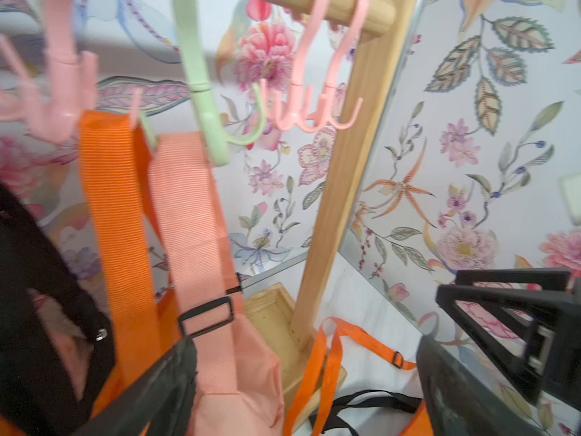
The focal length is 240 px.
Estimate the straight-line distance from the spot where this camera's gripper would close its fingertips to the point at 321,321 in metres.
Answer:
0.540

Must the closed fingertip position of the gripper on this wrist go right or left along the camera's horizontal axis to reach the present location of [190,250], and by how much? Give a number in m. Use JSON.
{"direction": "left", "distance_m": 0.083}

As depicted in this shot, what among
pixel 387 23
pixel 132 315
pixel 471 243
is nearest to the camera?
pixel 132 315

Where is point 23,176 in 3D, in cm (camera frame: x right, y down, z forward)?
(-33.2, -4.9, 33.0)

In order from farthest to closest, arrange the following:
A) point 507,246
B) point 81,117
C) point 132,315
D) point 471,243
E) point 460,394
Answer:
1. point 471,243
2. point 507,246
3. point 132,315
4. point 81,117
5. point 460,394

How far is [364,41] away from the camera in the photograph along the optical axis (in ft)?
0.800

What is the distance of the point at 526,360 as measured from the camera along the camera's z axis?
14.9 centimetres

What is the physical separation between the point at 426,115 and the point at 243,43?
418mm

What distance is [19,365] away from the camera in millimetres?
140

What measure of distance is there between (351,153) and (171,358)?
268 mm

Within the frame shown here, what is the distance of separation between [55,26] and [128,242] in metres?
0.105

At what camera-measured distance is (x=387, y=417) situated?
462 millimetres

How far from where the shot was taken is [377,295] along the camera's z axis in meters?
0.683

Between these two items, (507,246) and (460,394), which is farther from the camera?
(507,246)

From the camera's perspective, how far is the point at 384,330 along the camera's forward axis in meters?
0.601

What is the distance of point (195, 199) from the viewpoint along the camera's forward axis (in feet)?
0.593

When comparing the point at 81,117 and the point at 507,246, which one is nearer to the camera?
the point at 81,117

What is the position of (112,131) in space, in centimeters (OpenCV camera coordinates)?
(-9.9, -4.6, 14.4)

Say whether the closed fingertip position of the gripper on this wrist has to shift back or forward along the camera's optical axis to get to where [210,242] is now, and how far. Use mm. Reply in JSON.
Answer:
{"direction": "forward", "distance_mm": 102}

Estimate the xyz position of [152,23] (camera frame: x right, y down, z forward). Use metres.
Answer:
(-0.173, -0.231, 0.317)

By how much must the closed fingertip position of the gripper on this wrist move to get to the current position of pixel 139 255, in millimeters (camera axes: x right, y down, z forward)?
(-104, -26, 71)

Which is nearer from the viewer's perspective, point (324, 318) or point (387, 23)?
point (387, 23)

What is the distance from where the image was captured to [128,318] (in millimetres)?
173

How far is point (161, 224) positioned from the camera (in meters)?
0.181

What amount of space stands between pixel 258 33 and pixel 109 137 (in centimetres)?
34.4

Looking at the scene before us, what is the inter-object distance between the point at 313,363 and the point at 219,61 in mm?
509
